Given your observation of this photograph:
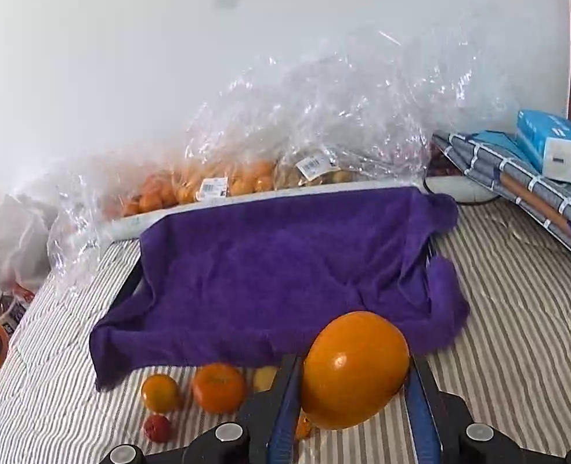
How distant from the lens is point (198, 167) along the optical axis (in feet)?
1.851

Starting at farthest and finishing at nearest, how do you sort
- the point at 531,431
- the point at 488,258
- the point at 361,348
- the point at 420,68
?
the point at 420,68 → the point at 488,258 → the point at 531,431 → the point at 361,348

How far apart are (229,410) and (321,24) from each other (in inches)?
20.30

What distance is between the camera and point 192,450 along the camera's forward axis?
0.066 m

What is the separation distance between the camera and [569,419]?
0.545 feet

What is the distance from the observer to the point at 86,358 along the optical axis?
345 mm

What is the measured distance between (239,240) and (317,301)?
0.495 ft

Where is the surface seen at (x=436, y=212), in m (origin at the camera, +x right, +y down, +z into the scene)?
(0.165, -0.024, 0.368)

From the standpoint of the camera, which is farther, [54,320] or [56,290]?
[56,290]

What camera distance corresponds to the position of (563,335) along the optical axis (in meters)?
0.222

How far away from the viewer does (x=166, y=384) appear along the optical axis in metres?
0.262

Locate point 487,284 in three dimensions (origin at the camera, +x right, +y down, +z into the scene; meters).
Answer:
(0.187, 0.047, 0.292)

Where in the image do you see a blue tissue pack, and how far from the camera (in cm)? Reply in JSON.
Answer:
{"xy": [559, 150], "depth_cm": 32.9}

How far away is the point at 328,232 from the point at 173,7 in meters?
0.444

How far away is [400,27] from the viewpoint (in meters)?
0.467

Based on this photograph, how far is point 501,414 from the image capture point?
0.191 meters

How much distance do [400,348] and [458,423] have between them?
1.32 inches
